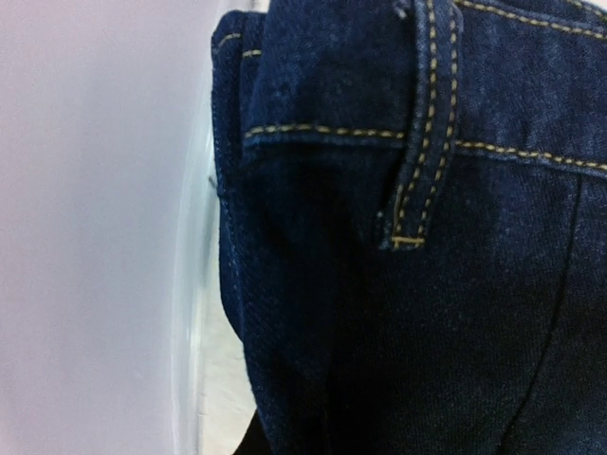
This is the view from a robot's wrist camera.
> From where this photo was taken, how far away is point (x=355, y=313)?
9.1 cm
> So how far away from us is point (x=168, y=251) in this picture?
19.4 cm
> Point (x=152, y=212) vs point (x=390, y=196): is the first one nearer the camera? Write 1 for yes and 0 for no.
0
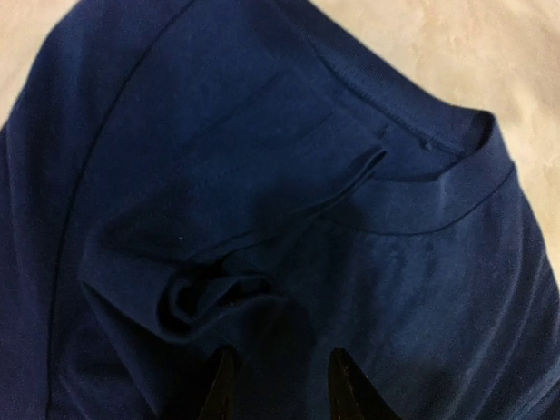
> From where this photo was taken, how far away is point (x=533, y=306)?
11.8 cm
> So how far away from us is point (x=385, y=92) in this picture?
12.5 cm
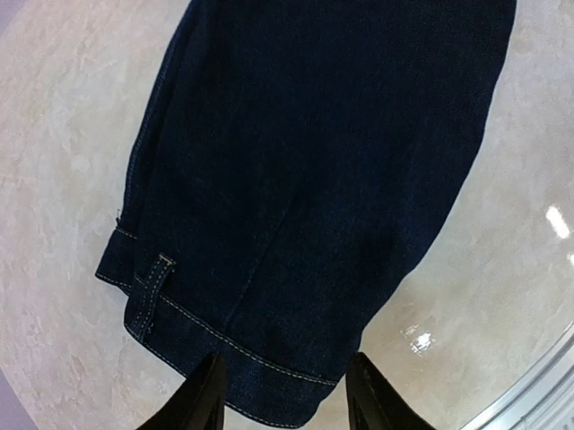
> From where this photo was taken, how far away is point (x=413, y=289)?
18.1 cm
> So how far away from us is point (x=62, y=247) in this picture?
22.3 cm
